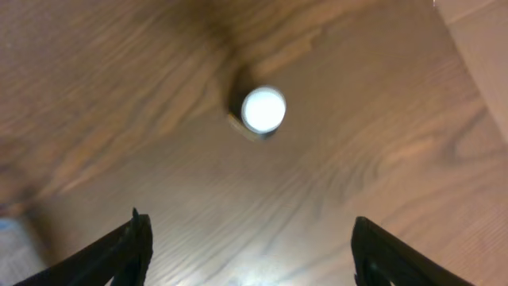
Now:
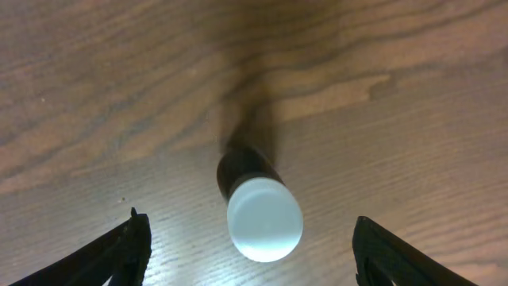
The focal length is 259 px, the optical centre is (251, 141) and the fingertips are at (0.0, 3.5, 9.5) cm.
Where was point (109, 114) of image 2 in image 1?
[141, 106]
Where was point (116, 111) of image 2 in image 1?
[144, 103]
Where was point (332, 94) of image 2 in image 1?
[286, 51]
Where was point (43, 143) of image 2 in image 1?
[101, 138]
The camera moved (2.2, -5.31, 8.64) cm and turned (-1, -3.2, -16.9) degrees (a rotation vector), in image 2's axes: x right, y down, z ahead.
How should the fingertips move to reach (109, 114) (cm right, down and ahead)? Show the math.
Match in image 1: (141, 106)
Lens distortion: small
Without the rotation = (141, 106) rotated by (1, 3.2, 16.9) degrees = (172, 74)
Disparity in x = 172 − 109 = 63 px
Pixels from centre = 172 − 251 = -79 px
Depth = (focal length × move right − pixels from centre × move ahead) / disparity = (259 × 2.2 − (-79) × 8.64) / 63 = (569.8 − (-682.56)) / 63 = 1252.36 / 63 = 19.9 cm
Right of the camera = (x − centre x) × depth / focal length = (109 − 251) × 19.9 / 259 = -10.9 cm
Down from the camera = (y − centre y) × depth / focal length = (114 − 141) × 19.9 / 259 = -2.1 cm
From the fingertips = (right, down, depth) − fingertips = (-10.9, -2.1, 19.9) − (0.0, 3.5, 9.5) = (-10.9, -5.6, 10.4) cm
Between the fingers? no
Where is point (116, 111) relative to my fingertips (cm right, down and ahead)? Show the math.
Match in image 1: (144, 103)
Lens distortion: small
Without the rotation = (144, 103) rotated by (1, 3.2, 16.9) degrees = (176, 72)
Disparity in x = 176 − 116 = 60 px
Pixels from centre = 176 − 251 = -75 px
Depth = (focal length × move right − pixels from centre × move ahead) / disparity = (259 × 2.2 − (-75) × 8.64) / 60 = (569.8 − (-648)) / 60 = 1217.8 / 60 = 20.3 cm
Right of the camera = (x − centre x) × depth / focal length = (116 − 251) × 20.3 / 259 = -10.6 cm
Down from the camera = (y − centre y) × depth / focal length = (111 − 141) × 20.3 / 259 = -2.4 cm
From the fingertips = (right, down, depth) − fingertips = (-10.6, -2.4, 20.3) − (0.0, 3.5, 9.5) = (-10.6, -5.9, 10.8) cm
Between the fingers? no
